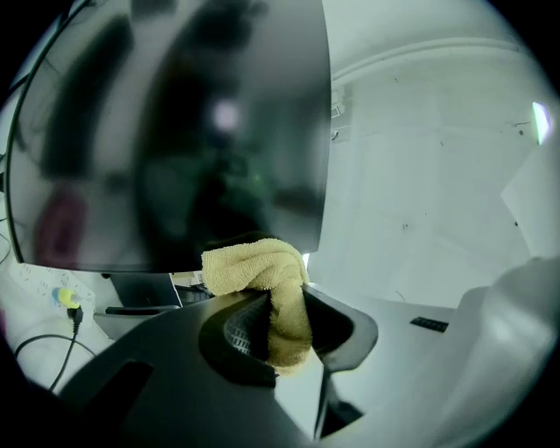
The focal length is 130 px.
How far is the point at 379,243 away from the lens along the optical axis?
2.058 meters

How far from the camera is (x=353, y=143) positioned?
214.0cm

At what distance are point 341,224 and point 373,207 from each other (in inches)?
27.92

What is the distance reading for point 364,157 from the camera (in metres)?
2.176

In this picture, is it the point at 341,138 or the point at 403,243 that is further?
the point at 341,138

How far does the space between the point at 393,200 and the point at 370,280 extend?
5.111 ft

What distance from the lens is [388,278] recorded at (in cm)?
186.5

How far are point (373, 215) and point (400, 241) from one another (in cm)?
67.2

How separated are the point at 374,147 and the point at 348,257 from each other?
2298 millimetres

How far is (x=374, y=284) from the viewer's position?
6.902 ft

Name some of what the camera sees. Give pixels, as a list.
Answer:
- dark screen (175, 131)
- cloth (262, 284)

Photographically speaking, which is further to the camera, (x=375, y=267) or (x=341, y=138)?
(x=341, y=138)

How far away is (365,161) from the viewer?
7.136 feet

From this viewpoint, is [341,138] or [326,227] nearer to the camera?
[341,138]

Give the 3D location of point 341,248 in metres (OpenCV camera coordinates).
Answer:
(1.349, 0.618, 2.769)

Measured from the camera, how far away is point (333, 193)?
2982 mm

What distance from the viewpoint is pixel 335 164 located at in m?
2.843

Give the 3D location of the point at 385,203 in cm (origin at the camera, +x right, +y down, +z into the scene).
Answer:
(180.3, -31.1, 193.5)
